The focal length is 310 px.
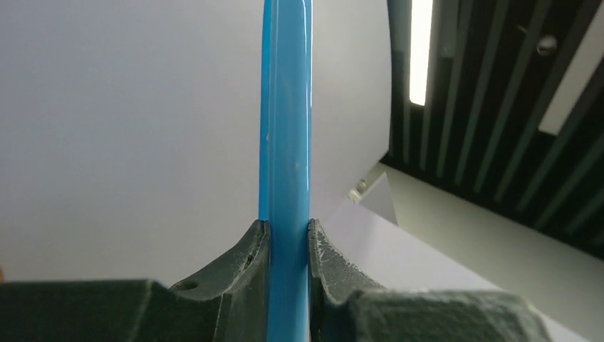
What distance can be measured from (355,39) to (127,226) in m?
0.697

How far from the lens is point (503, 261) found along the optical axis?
199.1 cm

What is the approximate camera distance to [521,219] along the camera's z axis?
2122mm

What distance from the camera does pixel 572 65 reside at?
4.324 ft

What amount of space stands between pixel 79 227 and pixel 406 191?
2336 millimetres

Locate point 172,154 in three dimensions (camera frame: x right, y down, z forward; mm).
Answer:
(-238, -35, 545)

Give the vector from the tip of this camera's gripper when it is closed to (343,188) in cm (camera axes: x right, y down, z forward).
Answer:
(14.2, 2.7, 95.4)

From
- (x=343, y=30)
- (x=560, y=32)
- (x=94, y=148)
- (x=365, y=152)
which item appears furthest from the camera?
(x=560, y=32)

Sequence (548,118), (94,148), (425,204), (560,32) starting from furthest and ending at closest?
(425,204)
(548,118)
(560,32)
(94,148)

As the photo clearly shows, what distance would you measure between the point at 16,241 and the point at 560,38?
6.063 ft

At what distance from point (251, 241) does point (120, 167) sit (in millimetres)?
469

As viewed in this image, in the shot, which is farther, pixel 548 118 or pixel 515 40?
pixel 548 118

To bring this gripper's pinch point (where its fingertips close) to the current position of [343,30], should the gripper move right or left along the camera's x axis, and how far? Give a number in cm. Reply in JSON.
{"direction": "right", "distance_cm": 10.2}

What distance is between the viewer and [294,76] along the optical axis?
135 millimetres

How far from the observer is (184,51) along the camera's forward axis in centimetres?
49.5

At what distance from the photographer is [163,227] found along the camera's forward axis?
23.19 inches

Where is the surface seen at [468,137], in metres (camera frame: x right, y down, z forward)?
(1.052, -0.241, 1.978)

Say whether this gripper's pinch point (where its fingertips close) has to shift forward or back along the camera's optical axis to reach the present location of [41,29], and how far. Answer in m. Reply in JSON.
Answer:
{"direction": "forward", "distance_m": 0.210}

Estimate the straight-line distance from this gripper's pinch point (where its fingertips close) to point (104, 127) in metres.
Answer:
0.425

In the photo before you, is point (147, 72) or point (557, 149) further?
point (557, 149)

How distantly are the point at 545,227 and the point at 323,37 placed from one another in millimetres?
2127

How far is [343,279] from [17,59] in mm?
469

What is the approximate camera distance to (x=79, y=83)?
0.403 metres

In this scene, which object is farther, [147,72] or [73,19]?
[147,72]

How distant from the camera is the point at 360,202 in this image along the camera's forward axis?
4.079ft

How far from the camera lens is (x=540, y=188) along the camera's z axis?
1864mm

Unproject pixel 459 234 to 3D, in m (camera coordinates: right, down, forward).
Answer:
(1.087, 0.429, 2.166)
